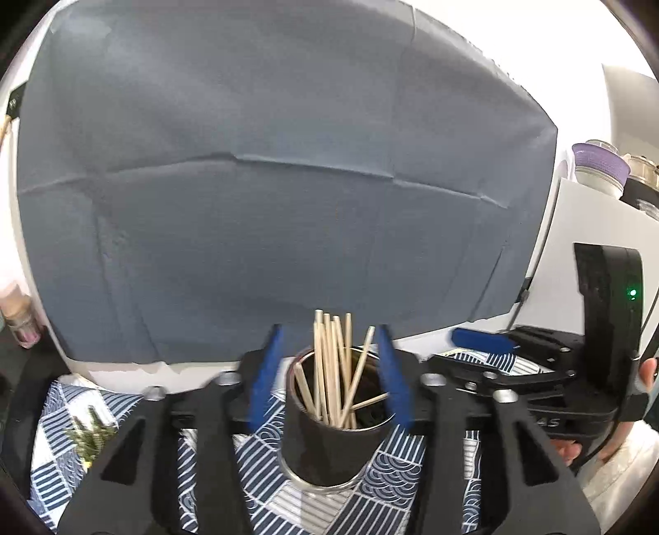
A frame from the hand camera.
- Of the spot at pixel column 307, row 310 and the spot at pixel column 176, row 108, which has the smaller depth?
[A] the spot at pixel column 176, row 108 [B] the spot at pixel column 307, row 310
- A
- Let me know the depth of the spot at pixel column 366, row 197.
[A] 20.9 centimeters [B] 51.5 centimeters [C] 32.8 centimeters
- C
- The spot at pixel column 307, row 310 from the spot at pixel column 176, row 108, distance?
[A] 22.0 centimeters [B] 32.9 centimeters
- B
